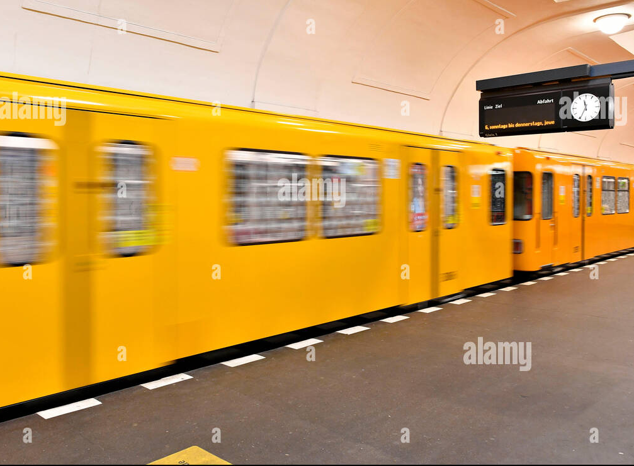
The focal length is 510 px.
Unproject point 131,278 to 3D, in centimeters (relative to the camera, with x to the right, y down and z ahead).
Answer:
(-169, 41, 460)

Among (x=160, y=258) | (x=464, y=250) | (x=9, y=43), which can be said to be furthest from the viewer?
(x=464, y=250)

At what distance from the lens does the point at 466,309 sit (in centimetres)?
813

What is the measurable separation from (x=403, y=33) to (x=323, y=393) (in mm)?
9138

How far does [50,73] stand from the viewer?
7.06 metres

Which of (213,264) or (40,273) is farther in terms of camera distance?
(213,264)

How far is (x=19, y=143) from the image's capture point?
12.8 ft

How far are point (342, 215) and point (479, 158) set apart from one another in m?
3.78

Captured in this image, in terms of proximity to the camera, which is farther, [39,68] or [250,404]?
[39,68]

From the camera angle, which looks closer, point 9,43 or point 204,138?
point 204,138

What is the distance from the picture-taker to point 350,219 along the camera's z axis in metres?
6.77

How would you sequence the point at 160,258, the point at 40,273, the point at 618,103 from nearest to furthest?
the point at 40,273 → the point at 160,258 → the point at 618,103

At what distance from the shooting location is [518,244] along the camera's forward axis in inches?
425

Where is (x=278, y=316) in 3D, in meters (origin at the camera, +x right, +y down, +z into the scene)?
(-0.45, 0.98, 5.97)

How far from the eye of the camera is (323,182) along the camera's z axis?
6354 mm

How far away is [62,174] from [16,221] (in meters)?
0.52

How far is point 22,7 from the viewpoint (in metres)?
6.57

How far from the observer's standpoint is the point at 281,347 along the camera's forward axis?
6.07 metres

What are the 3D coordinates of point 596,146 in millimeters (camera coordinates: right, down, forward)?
(13499, -4206, 24484)

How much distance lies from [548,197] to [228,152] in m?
8.42

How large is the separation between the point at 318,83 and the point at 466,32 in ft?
14.1

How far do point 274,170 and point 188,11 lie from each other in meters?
3.96

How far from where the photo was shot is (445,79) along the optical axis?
1366cm
